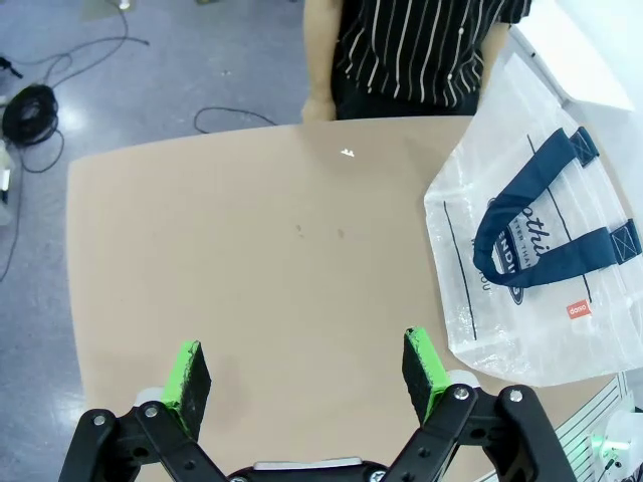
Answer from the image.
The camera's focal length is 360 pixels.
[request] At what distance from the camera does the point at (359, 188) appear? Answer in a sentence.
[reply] The point at (359, 188) lies at roughly 533 mm from the camera.
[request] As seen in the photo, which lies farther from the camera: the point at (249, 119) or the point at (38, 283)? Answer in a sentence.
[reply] Checking the point at (249, 119) against the point at (38, 283), the farther from the camera turns out to be the point at (249, 119).
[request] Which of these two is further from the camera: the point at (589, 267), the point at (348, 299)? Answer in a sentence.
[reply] Given the point at (589, 267) and the point at (348, 299), the farther one from the lens is the point at (348, 299).
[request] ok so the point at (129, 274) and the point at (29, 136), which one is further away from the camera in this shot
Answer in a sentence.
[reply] Between the point at (29, 136) and the point at (129, 274), the one that lies farther from the camera is the point at (29, 136).
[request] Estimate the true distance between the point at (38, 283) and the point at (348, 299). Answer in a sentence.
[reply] The segment joining the point at (38, 283) and the point at (348, 299) has a length of 1429 mm.
